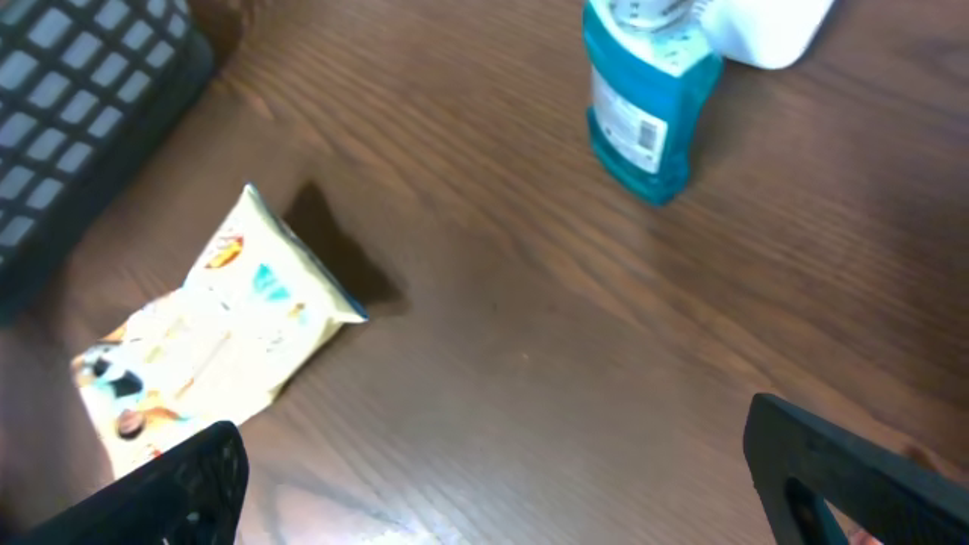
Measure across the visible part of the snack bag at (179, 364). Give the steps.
True size: about 18.9 cm
Edges: (100, 435), (307, 251)
Size in the image = sqrt((307 - 100)^2 + (435 - 251)^2) = 277 px
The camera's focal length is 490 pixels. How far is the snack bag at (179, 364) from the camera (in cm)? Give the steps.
Distance from the camera = focal length * true size / size in the image = 490 * 18.9 / 277 = 33.4 cm
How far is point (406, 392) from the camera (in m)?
0.326
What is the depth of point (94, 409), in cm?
33.7
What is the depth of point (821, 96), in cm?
31.6
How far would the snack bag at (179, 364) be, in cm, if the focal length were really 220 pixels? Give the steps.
Distance from the camera = focal length * true size / size in the image = 220 * 18.9 / 277 = 15.0 cm
